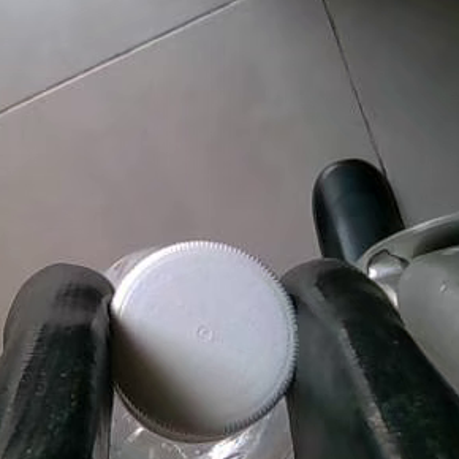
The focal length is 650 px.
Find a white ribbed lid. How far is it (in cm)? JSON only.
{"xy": [201, 315], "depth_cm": 8.7}
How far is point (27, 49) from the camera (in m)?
0.635
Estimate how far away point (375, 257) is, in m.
0.298
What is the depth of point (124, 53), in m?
0.614
